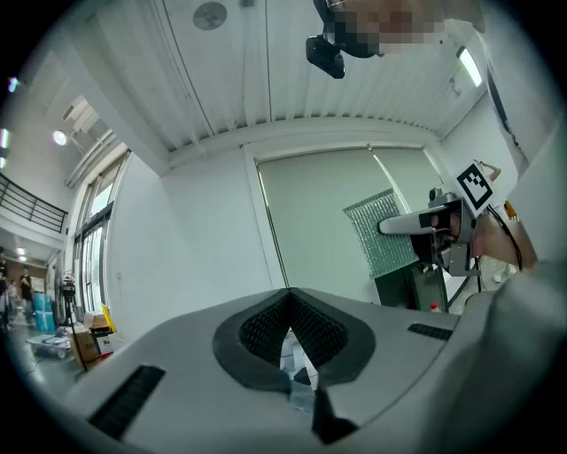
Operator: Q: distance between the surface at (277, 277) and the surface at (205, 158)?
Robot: Approx. 152.8cm.
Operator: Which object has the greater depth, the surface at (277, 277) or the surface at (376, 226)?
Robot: The surface at (277, 277).
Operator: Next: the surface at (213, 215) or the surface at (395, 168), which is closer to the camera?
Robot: The surface at (213, 215).
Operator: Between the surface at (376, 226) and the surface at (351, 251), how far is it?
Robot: Approx. 121.4cm.
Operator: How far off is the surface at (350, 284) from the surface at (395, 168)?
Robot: Approx. 185.3cm.
